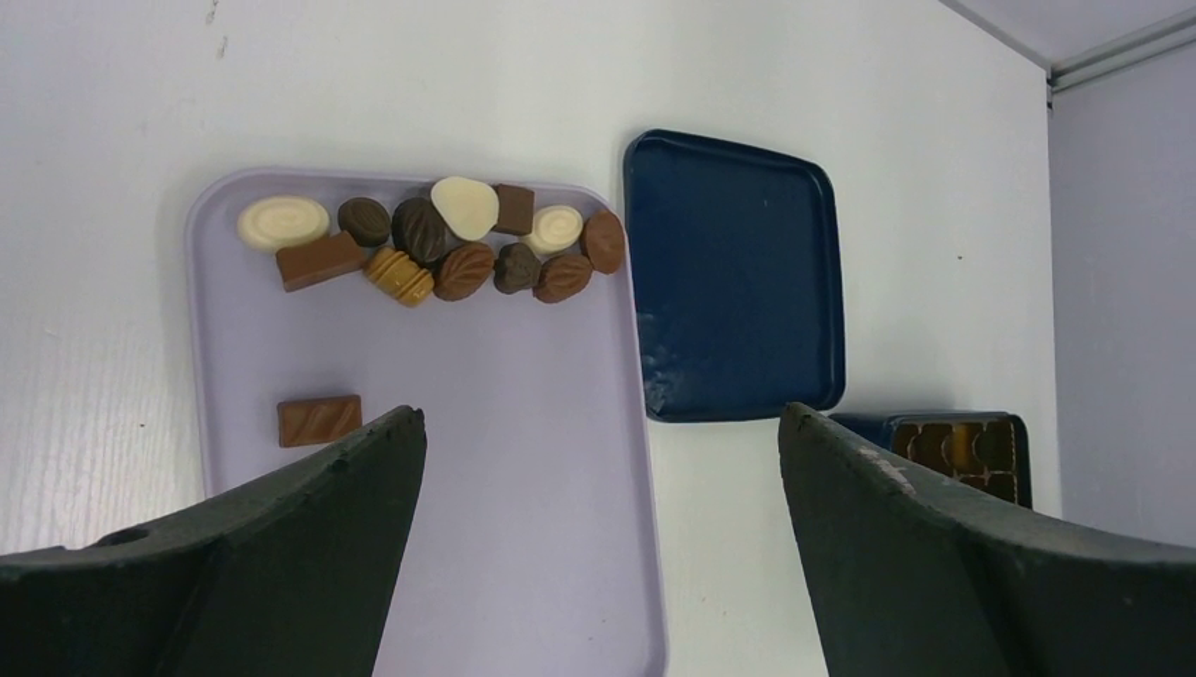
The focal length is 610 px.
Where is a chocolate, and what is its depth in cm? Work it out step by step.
Pixel: (463, 268)
Endpoints: (437, 296), (488, 246)
Apparent size = √((488 - 437)² + (296 - 246)²) = 71 px
Actual size ≈ 3.7 cm
Distance = focal length · actual size / apparent size = 610 · 3.7 / 71 = 31.8 cm
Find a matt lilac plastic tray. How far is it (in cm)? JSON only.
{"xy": [564, 564], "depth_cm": 34.0}
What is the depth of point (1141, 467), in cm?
64.5
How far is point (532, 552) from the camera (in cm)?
33.0
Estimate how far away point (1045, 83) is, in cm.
68.0
